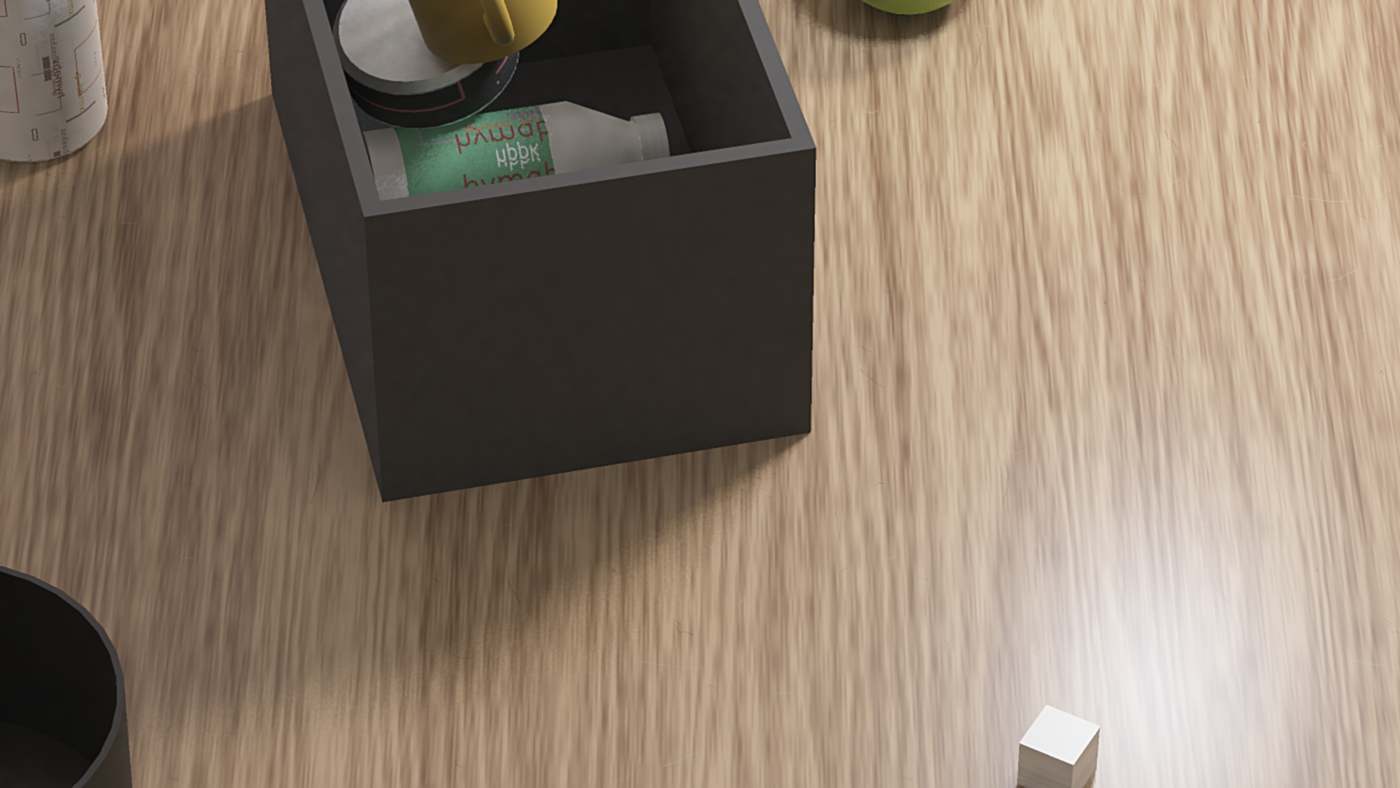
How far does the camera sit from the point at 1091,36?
2.458 meters

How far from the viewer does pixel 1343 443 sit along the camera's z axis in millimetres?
2238

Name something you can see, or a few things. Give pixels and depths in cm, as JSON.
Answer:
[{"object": "cube", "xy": [1058, 751], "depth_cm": 206.2}]

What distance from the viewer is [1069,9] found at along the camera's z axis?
8.117ft

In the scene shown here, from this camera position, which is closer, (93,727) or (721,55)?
(93,727)

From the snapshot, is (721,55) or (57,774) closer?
(57,774)

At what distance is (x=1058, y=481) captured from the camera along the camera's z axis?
222.0 cm

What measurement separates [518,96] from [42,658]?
0.475 m

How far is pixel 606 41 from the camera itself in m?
2.441

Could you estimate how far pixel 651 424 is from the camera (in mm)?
2218

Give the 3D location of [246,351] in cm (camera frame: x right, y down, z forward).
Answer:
(-21.2, -2.0, 228.6)

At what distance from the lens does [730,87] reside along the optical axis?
2258 millimetres

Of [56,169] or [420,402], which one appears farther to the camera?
[56,169]

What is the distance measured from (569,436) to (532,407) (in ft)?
0.089

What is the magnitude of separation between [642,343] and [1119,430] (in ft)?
0.756

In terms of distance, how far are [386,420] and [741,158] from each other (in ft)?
0.663

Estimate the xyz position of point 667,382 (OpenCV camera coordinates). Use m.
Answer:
(-0.015, -0.005, 2.202)

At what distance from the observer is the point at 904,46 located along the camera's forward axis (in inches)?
96.55
